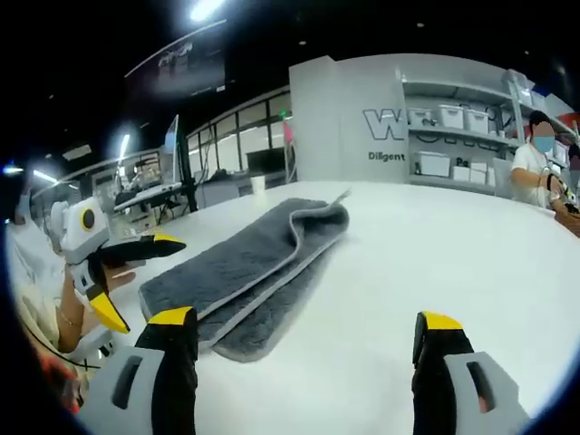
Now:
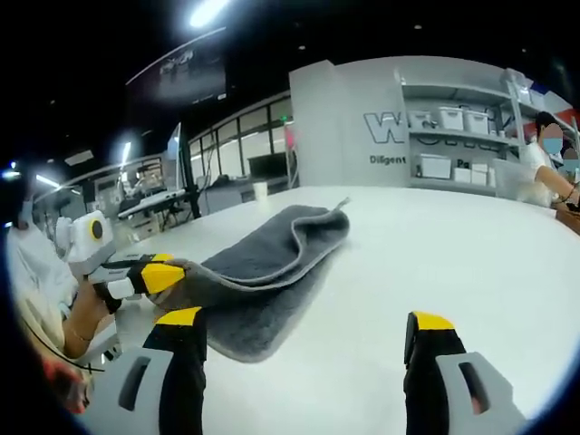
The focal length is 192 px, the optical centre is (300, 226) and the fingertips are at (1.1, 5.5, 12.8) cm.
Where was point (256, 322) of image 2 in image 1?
[252, 319]
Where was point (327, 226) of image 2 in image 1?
[326, 219]
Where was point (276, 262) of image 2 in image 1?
[273, 256]
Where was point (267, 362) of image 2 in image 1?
[263, 361]
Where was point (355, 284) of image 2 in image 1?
[355, 279]
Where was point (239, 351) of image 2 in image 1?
[234, 349]
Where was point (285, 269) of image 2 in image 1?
[282, 264]
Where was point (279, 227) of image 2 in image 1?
[277, 220]
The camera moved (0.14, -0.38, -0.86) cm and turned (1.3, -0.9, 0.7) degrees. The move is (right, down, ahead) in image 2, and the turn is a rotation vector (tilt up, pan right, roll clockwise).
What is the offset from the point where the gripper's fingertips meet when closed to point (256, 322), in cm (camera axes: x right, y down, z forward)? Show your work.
In image 1: (252, 319)
Lens distortion: too large to triangulate
Estimated depth ≈ 17.2 cm
Right of the camera ≈ -4.4 cm
Down from the camera ≈ 9.7 cm
From the fingertips = (right, down, depth) - fingertips = (-4.4, 9.7, 17.2) - (1.1, 5.5, 12.8) = (-5.5, 4.2, 4.4) cm
Between the fingers? no
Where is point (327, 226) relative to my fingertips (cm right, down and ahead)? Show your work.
In image 1: (326, 219)
Lens distortion: small
Corrected for the turn = (326, 219) rotated by (-1.3, 0.9, -0.7) degrees = (329, 223)
Parallax in y = 223 - 226 = -3 px, too small to triangulate
Estimated depth ≈ 34.5 cm
Right of the camera = (x - centre x) × depth / focal length = (327 - 300) × 34.5 / 192 = 4.9 cm
Down from the camera = (y - centre y) × depth / focal length = (226 - 226) × 34.5 / 192 = 0.0 cm
From the fingertips = (right, down, depth) - fingertips = (4.9, 0.0, 34.5) - (1.1, 5.5, 12.8) = (3.8, -5.5, 21.7) cm
Between the fingers? no
